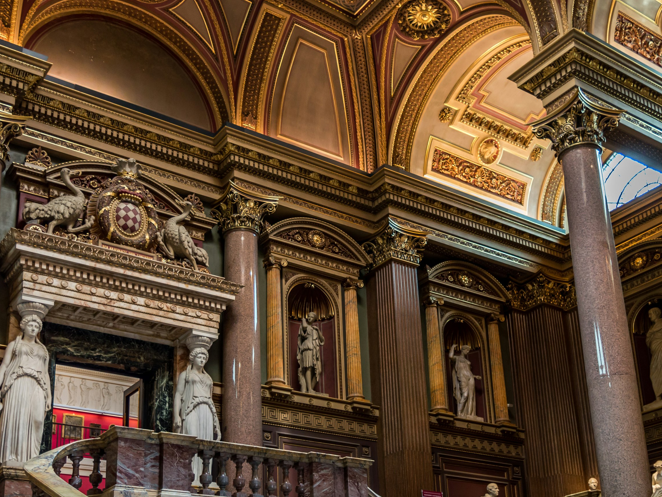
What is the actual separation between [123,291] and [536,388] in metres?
8.30

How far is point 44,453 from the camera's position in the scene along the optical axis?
956 cm

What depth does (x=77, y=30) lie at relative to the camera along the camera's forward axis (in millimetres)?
15522

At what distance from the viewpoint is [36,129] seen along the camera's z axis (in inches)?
561

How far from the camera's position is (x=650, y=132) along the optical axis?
1433 centimetres

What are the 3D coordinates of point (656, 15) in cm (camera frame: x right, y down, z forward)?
(523, -374, 1511)

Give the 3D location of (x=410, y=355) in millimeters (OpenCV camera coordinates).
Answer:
(1338, 1796, 16078)

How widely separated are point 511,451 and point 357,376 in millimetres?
3564

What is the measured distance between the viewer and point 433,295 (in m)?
17.5

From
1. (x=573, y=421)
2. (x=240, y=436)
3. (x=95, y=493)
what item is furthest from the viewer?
(x=573, y=421)

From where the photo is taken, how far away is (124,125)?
1497 centimetres

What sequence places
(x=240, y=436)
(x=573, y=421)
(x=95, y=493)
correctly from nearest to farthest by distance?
(x=95, y=493), (x=240, y=436), (x=573, y=421)

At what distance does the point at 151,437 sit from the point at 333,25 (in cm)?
1011

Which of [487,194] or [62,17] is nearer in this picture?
[62,17]

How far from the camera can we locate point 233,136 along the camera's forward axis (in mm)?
15682

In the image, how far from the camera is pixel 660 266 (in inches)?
690

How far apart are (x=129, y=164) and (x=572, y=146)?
21.3 feet

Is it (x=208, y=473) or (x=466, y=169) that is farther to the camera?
(x=466, y=169)

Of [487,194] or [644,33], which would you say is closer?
[644,33]

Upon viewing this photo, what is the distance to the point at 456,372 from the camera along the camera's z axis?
17622 mm

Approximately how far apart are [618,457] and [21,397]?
7223 millimetres

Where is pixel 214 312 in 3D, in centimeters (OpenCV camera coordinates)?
(-173, 95, 1441)

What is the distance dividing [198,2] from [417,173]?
5.04 m
